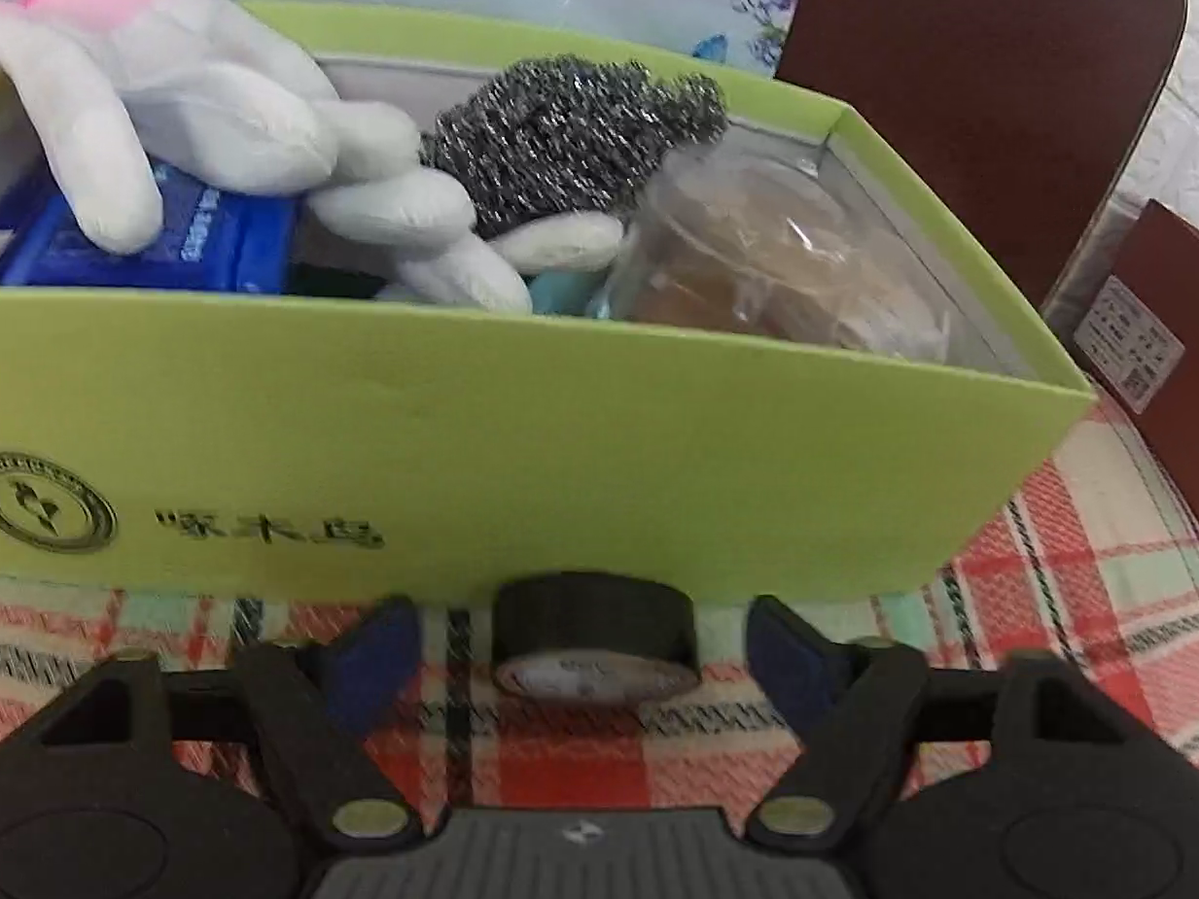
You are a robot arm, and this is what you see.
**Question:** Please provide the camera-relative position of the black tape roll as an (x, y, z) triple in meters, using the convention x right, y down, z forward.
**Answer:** (0.002, 0.037, 0.139)

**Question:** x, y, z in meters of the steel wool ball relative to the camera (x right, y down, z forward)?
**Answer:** (-0.004, -0.064, 0.147)

